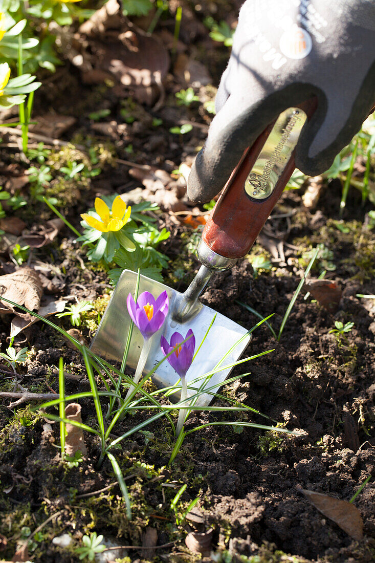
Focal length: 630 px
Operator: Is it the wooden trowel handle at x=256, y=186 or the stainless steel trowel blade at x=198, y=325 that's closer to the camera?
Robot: the wooden trowel handle
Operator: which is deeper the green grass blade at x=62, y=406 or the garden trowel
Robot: the garden trowel
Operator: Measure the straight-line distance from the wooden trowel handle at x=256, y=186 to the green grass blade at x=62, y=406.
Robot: 18.6cm
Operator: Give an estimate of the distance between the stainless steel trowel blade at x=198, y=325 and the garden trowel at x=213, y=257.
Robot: 7.1cm
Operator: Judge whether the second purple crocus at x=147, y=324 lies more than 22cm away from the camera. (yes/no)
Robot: yes
